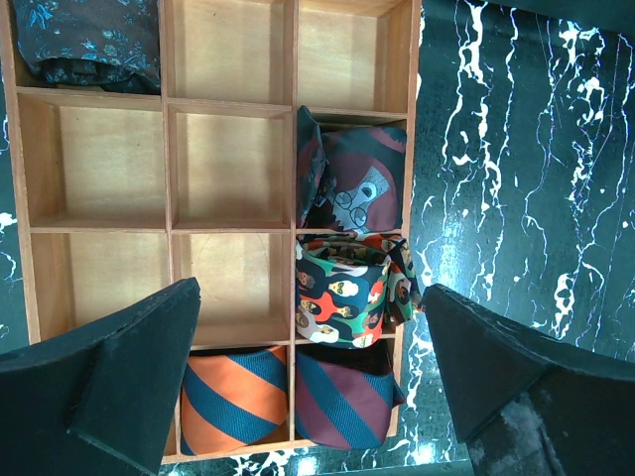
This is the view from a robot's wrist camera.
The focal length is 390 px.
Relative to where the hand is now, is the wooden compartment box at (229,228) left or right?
left
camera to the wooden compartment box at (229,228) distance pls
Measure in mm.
about 266 millimeters
